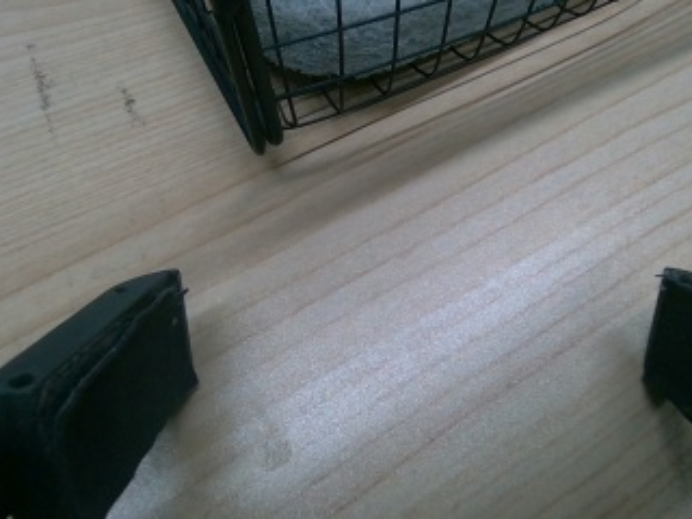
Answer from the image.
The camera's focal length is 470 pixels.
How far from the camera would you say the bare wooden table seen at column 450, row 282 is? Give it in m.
0.106 meters
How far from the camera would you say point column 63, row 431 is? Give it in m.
0.057 meters
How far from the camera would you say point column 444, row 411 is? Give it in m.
0.093 meters
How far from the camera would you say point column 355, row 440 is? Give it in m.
0.092 meters
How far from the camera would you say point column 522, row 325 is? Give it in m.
0.101 meters
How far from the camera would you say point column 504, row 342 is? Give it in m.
0.099 meters
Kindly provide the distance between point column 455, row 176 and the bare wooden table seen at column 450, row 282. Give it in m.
0.030 meters
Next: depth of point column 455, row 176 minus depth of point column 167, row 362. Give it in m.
0.040 meters
